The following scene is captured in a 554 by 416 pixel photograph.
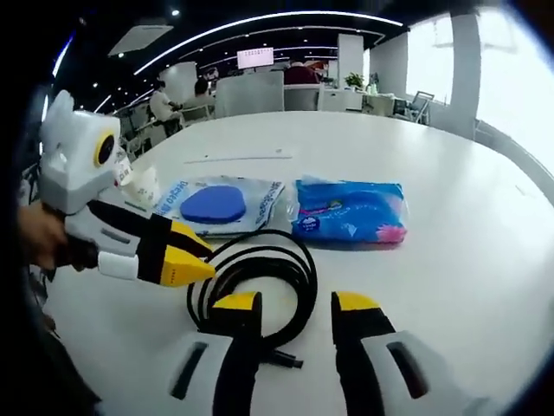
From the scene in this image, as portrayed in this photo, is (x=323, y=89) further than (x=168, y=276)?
Yes

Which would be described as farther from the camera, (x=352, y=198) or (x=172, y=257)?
(x=352, y=198)

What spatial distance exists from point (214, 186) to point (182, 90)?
549.8cm

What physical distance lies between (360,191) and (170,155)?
2.072ft

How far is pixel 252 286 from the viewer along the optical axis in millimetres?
171

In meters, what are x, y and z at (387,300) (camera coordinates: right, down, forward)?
(0.094, 0.088, 0.147)

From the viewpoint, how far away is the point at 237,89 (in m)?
0.937

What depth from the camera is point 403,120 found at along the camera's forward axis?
1.881m

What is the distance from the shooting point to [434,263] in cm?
16.7

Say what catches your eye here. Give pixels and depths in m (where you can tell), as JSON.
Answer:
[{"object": "blue lid", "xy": [215, 203], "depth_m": 0.256}, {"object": "blue tissue pack", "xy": [351, 212], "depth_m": 0.198}, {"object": "thin white strip", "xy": [242, 157], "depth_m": 0.415}, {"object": "coiled black cable", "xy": [303, 276]}, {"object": "white table", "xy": [459, 260]}]

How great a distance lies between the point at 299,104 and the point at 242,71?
7.503ft

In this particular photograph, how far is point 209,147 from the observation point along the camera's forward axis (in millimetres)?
511

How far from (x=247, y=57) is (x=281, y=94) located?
223.2cm

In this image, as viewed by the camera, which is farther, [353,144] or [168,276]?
[353,144]

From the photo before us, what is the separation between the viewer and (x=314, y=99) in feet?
3.658

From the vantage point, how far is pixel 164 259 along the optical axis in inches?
4.00

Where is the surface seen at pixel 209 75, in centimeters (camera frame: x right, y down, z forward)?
(-154.4, -255.6, 247.9)

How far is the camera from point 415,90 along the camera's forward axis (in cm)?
233.1
